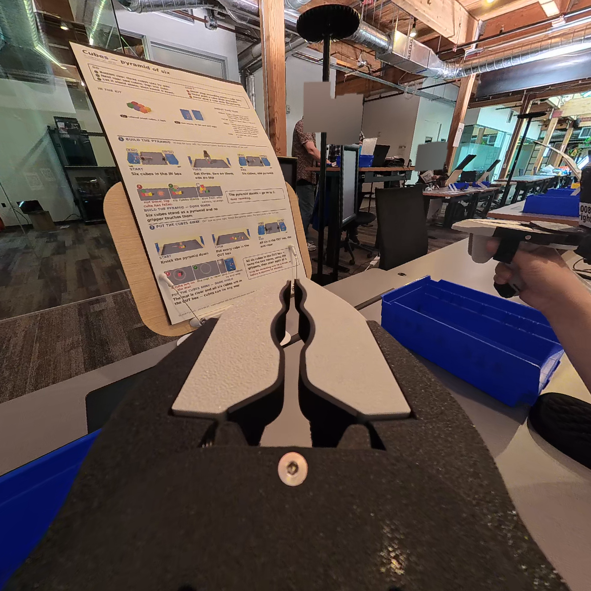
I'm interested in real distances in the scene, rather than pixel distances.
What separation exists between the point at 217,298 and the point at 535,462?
0.519m

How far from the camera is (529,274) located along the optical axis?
0.348 metres

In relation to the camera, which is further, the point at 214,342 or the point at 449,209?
the point at 449,209

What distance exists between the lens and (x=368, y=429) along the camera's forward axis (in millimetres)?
61

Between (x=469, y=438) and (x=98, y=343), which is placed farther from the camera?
(x=98, y=343)

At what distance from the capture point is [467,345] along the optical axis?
1.431ft

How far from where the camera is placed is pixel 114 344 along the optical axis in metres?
1.695

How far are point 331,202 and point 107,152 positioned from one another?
4918 mm

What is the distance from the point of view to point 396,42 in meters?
3.715

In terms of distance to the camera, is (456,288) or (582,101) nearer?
(456,288)

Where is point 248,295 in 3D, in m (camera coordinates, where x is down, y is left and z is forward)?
(-0.001, 0.085, 0.455)

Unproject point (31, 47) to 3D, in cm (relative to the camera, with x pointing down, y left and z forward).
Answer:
(-372.1, 396.6, 372.1)

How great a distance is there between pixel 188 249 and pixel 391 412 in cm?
39.6

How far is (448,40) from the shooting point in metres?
4.467

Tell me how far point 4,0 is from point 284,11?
10.931 feet

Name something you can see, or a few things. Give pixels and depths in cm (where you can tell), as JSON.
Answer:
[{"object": "paper sheet", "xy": [198, 179], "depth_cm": 40.6}, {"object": "grey desk", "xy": [527, 473], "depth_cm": 32.8}, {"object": "blue box", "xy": [473, 335]}, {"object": "wooden stand", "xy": [134, 271], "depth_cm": 35.4}]

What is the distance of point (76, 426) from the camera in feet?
1.252

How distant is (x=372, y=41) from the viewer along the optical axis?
11.346 feet
